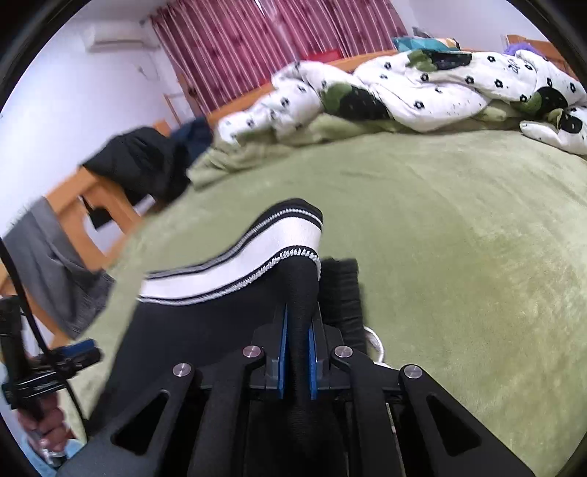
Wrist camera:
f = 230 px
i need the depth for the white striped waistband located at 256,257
The depth is 17.6 centimeters.

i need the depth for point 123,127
The depth is 124.0 centimeters.

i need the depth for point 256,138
The depth is 64.3 centimeters.

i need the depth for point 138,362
The depth is 20.0 centimeters.

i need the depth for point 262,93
The depth is 78.9 centimeters.

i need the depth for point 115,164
The depth is 61.1 centimeters.

